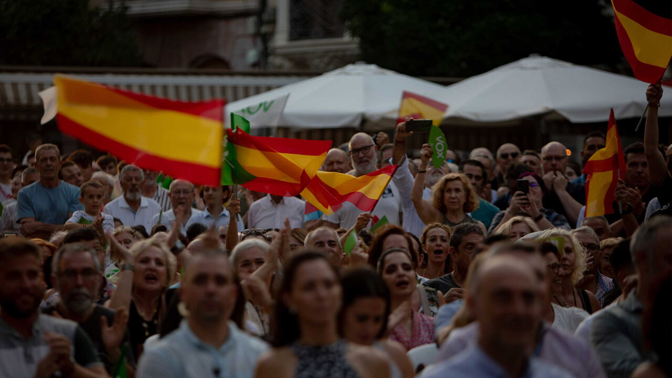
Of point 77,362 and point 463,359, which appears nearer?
point 463,359

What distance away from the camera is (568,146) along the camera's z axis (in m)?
29.8

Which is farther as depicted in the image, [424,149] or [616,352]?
[424,149]

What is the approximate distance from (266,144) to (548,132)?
674 inches

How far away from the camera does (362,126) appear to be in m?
25.7

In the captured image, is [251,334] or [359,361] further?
[251,334]

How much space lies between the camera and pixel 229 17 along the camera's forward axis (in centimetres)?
6011

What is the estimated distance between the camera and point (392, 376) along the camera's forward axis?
749 centimetres

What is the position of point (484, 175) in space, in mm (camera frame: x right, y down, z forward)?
(1652, -154, 19479)

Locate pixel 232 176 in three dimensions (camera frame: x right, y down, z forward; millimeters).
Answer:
(-853, -106, 14512)

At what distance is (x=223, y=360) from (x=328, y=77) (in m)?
18.8

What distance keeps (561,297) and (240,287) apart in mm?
3754

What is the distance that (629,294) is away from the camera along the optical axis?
8.66 metres

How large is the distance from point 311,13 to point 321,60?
7.65ft

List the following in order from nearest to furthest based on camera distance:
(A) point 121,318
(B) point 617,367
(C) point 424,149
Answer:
1. (B) point 617,367
2. (A) point 121,318
3. (C) point 424,149

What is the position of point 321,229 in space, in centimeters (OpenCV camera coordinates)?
(-11, 30, 1294)

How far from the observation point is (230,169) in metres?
14.5

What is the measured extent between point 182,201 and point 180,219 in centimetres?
726

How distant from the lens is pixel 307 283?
24.1ft

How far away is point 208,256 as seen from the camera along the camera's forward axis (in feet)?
25.2

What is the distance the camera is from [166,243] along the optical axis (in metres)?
11.0

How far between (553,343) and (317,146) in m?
8.36

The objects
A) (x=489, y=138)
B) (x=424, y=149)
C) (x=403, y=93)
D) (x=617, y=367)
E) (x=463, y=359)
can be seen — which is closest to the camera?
(x=463, y=359)
